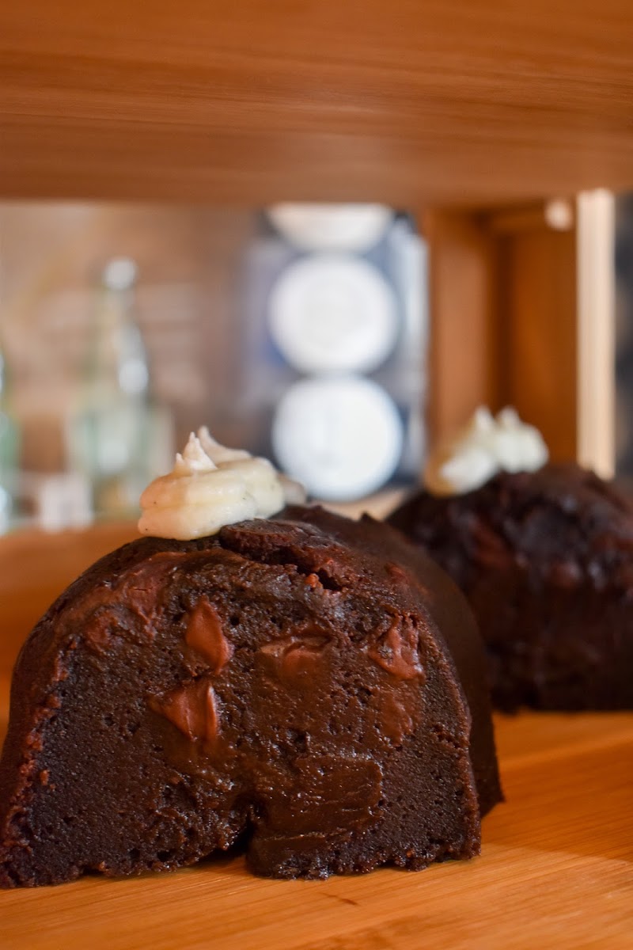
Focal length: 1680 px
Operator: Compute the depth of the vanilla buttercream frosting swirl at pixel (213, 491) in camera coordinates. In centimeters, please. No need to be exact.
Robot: 31 cm, roughly.
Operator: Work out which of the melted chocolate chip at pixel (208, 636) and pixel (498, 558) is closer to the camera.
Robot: The melted chocolate chip at pixel (208, 636).
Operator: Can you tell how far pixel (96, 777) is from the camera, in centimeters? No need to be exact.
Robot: Around 30 cm.
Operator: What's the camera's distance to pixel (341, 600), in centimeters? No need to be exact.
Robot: Pixel (341, 600) sits about 31 cm away.
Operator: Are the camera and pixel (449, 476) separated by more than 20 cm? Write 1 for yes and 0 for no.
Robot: 1
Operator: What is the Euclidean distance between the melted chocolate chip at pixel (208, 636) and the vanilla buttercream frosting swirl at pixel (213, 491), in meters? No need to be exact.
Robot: Straight line: 0.03 m.
